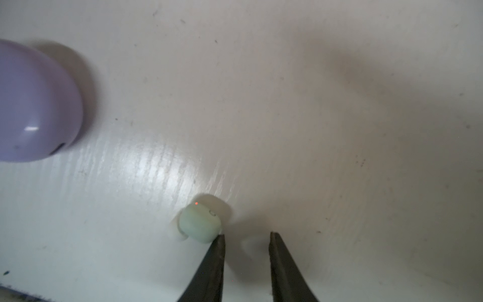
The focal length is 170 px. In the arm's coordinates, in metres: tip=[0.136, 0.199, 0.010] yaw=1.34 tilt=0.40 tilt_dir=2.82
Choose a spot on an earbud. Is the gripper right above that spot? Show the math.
Earbud: pixel (197, 223)
Where the gripper would land: (245, 237)
Gap right in the image ~ -0.025 m
Gap up in the image ~ 0.014 m
Image right, in the arm's axes = (cos(yaw), sin(yaw)) = (cos(1.34), sin(1.34)) = (0.229, 0.973)
Image up, in the arm's axes = (-sin(yaw), cos(yaw)) = (-0.973, 0.229)
Move = gap right * image right + gap up * image up = -0.025 * (0.229, 0.973) + 0.014 * (-0.973, 0.229) = (-0.019, -0.021) m
Target = tip + move = (0.136, 0.199) + (-0.019, -0.021) = (0.117, 0.178) m
Length of the move = sqrt((-0.019)**2 + (-0.021)**2) = 0.028 m
Lined up (within 0.02 m)? 0.028 >= 0.02, so no
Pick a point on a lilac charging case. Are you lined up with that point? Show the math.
Lilac charging case: pixel (51, 102)
Where the gripper would land: (245, 237)
Gap right in the image ~ -0.081 m
Gap up in the image ~ 0.069 m
Image right, in the arm's axes = (cos(yaw), sin(yaw)) = (cos(1.34), sin(1.34)) = (0.229, 0.973)
Image up, in the arm's axes = (-sin(yaw), cos(yaw)) = (-0.973, 0.229)
Move = gap right * image right + gap up * image up = -0.081 * (0.229, 0.973) + 0.069 * (-0.973, 0.229) = (-0.086, -0.063) m
Target = tip + move = (0.136, 0.199) + (-0.086, -0.063) = (0.050, 0.136) m
Length of the move = sqrt((-0.086)**2 + (-0.063)**2) = 0.107 m
Lined up (within 0.02 m)? 0.107 >= 0.02, so no
